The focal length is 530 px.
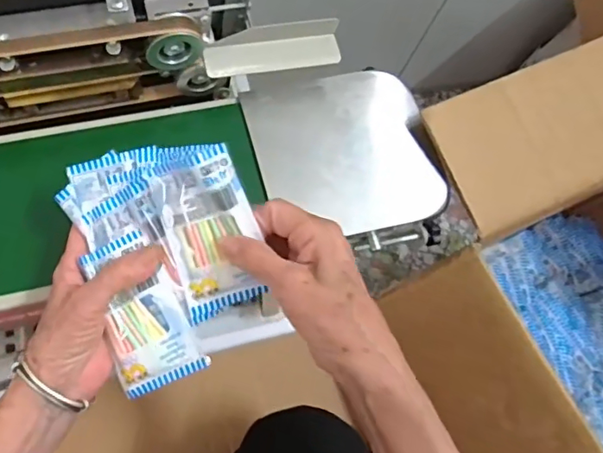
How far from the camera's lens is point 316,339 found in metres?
0.313

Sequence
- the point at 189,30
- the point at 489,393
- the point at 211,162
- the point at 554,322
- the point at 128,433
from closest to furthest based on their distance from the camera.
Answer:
the point at 211,162
the point at 189,30
the point at 489,393
the point at 128,433
the point at 554,322

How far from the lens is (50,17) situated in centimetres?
37.8

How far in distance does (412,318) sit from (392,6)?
1.519 feet

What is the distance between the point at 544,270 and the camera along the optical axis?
0.724 metres

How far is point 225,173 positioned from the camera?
33.7 centimetres

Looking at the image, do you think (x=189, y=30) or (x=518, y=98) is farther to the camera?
(x=518, y=98)

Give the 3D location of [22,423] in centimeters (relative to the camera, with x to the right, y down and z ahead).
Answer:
(-17.8, 12.5, 33.0)

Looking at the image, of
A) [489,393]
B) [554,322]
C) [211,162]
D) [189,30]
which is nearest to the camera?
[211,162]

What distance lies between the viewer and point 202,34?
1.433 feet

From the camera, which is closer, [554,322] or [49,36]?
[49,36]

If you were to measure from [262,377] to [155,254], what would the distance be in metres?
0.249

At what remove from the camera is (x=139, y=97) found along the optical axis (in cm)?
47.6

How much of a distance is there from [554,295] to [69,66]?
616 mm

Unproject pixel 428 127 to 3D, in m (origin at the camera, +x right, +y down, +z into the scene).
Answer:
(0.111, -0.090, 0.491)

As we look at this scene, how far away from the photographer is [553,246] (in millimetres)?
728

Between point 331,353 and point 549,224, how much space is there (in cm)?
51.6

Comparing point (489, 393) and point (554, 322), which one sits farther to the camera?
point (554, 322)

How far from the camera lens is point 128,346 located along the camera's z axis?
0.364 m

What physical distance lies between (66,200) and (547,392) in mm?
400

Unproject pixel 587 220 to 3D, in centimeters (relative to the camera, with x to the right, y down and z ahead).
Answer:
(34.8, -1.1, 72.3)

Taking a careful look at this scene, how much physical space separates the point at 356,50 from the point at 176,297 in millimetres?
538

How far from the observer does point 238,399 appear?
1.837ft
